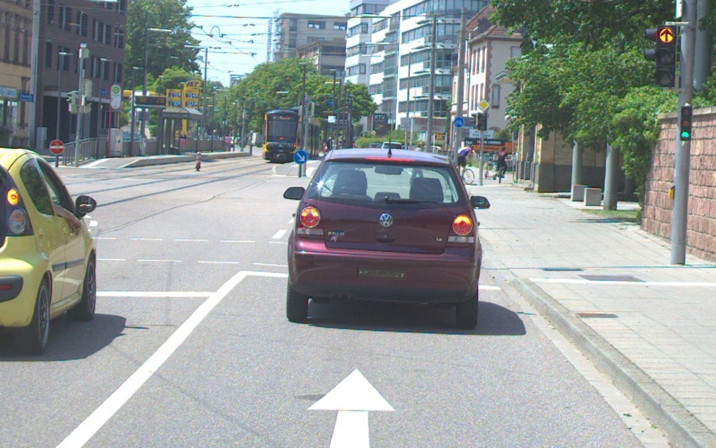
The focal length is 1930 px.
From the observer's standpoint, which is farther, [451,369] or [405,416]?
[451,369]

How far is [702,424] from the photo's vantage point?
997 centimetres

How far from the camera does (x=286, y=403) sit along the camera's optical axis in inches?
444

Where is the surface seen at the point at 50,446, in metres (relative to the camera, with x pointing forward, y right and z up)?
(9.77, -1.54, -1.11)

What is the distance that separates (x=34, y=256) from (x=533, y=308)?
660 cm

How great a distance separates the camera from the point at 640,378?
1207 centimetres

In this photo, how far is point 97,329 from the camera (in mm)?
15030

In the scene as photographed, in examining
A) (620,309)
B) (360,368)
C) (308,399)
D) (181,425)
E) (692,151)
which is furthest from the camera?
(692,151)

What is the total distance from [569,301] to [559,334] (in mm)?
2014

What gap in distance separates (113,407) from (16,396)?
0.79 metres

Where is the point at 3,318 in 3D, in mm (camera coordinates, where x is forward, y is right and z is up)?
(13198, -2408, -633)

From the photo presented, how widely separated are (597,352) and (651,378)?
2.61 metres

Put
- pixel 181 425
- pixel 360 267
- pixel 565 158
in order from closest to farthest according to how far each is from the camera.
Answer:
pixel 181 425, pixel 360 267, pixel 565 158

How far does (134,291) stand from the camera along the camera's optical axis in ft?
60.1

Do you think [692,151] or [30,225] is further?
[692,151]

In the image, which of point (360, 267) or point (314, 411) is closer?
point (314, 411)

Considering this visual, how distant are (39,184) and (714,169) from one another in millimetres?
16096

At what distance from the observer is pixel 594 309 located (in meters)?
17.2

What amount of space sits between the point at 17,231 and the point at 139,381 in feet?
5.67

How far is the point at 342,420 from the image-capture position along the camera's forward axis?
35.4ft

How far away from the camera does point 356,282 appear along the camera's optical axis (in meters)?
15.6

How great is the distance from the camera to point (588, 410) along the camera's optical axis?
11270mm

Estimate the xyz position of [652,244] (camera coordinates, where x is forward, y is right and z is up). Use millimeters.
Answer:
(29611, 4534, -313)
